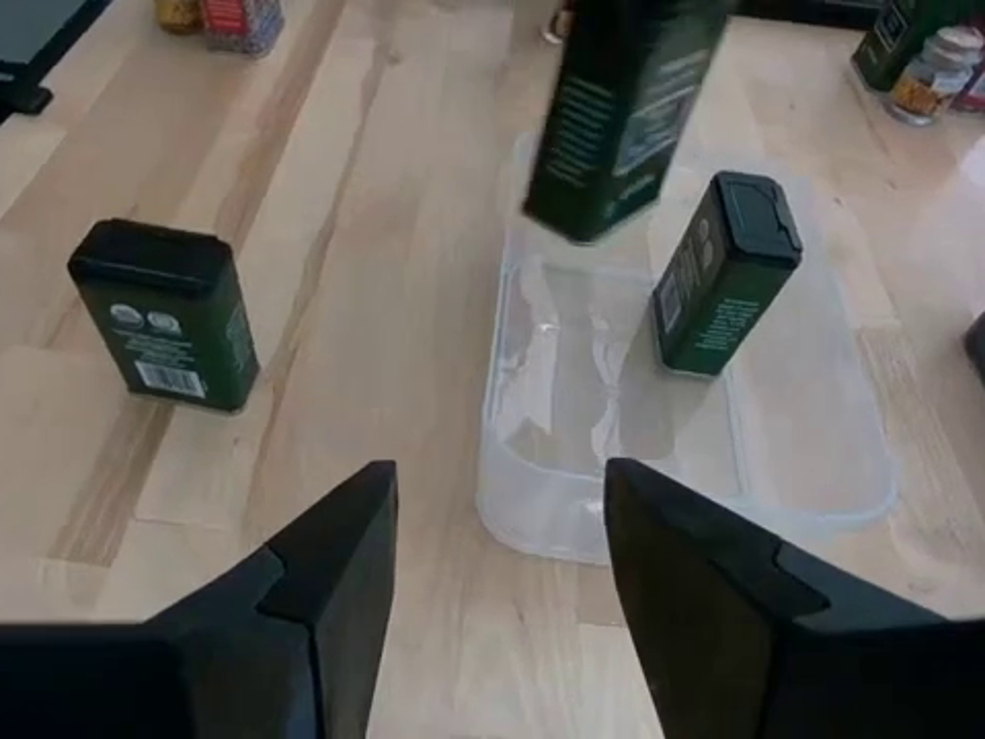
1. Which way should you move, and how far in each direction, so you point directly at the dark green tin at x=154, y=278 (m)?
left 0.114 m, then up 0.002 m
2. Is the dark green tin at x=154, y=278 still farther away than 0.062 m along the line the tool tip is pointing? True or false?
true
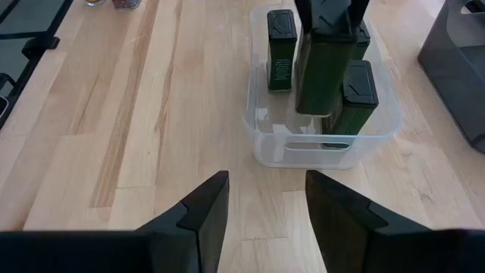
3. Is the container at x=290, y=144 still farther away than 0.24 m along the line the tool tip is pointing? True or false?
false
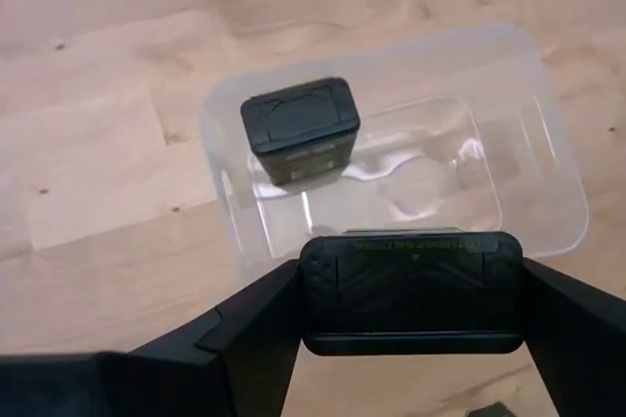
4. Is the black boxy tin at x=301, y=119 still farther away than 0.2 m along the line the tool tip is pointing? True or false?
false
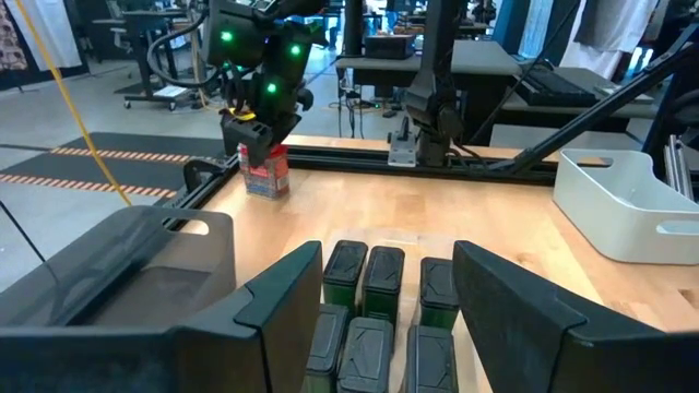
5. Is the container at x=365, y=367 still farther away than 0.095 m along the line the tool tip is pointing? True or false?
false
